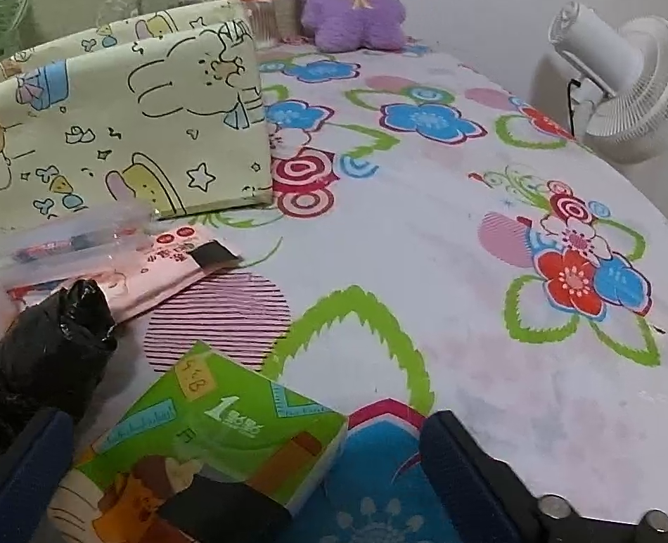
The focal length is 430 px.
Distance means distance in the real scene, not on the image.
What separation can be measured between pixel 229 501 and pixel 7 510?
0.050 m

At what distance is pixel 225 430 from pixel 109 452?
0.033m

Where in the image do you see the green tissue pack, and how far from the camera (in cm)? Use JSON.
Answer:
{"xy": [208, 444], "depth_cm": 9.8}

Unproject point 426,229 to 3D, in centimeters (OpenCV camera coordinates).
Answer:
(4.5, -2.0, 20.6)

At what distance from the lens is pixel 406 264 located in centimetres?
18.7

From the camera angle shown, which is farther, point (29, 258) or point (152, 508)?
point (29, 258)

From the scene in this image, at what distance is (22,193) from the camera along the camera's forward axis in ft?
0.582

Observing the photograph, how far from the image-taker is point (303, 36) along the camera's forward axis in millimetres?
594

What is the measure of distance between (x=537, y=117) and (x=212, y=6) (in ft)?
0.907

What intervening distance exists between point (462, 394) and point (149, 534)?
0.342 ft

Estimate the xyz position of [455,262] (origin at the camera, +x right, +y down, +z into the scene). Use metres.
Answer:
(0.054, -0.004, 0.188)

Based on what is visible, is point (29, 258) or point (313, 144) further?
point (313, 144)

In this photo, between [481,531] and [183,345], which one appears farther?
[183,345]

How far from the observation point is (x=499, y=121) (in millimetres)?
317

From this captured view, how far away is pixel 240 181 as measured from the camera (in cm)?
20.9

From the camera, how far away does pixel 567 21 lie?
1.739ft

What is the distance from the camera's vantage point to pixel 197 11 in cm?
26.6

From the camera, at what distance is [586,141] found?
64.2 cm
